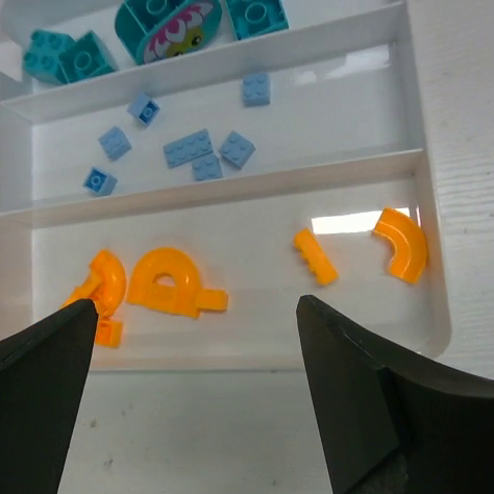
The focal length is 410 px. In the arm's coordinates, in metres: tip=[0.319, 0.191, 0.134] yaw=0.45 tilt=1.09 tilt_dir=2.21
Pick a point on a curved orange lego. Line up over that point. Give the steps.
Curved orange lego: at (394, 226)
Spot straight below the gripper: (261, 315)
Error right in the image: about 0.077 m
Error up in the image: about 0.045 m
Image right, in the arm's axes = (cos(yaw), sin(yaw)) = (cos(0.45), sin(0.45)) = (0.900, 0.435)
Image up, in the arm's axes = (-sin(yaw), cos(yaw)) = (-0.435, 0.900)
Move = error right * image right + error up * image up = 0.077 * (0.900, 0.435) + 0.045 * (-0.435, 0.900) = (0.050, 0.074) m
New position = tip + move = (0.319, 0.191) + (0.050, 0.074) = (0.369, 0.265) m
Distance to move = sqrt(0.050^2 + 0.074^2) = 0.089 m
Lined up before the move (within 0.02 m)? 0.089 >= 0.02, so no
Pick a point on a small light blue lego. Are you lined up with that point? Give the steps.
Small light blue lego: at (195, 145)
Spot straight below the gripper: (261, 315)
Error right in the image: about -0.037 m
Error up in the image: about 0.109 m
Image right, in the arm's axes = (cos(yaw), sin(yaw)) = (cos(0.45), sin(0.45)) = (0.900, 0.435)
Image up, in the arm's axes = (-sin(yaw), cos(yaw)) = (-0.435, 0.900)
Move = error right * image right + error up * image up = -0.037 * (0.900, 0.435) + 0.109 * (-0.435, 0.900) = (-0.081, 0.082) m
New position = tip + move = (0.319, 0.191) + (-0.081, 0.082) = (0.238, 0.273) m
Distance to move = sqrt((-0.081)^2 + 0.082^2) = 0.115 m
Lined up (within 0.02 m)? 0.115 >= 0.02, so no
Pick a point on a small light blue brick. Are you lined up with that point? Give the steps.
Small light blue brick: at (115, 143)
Spot straight below the gripper: (261, 315)
Error right in the image: about -0.091 m
Error up in the image: about 0.115 m
Image right, in the arm's axes = (cos(yaw), sin(yaw)) = (cos(0.45), sin(0.45)) = (0.900, 0.435)
Image up, in the arm's axes = (-sin(yaw), cos(yaw)) = (-0.435, 0.900)
Move = error right * image right + error up * image up = -0.091 * (0.900, 0.435) + 0.115 * (-0.435, 0.900) = (-0.132, 0.064) m
New position = tip + move = (0.319, 0.191) + (-0.132, 0.064) = (0.187, 0.255) m
Distance to move = sqrt((-0.132)^2 + 0.064^2) = 0.147 m
Lined up (within 0.02 m)? 0.147 >= 0.02, so no
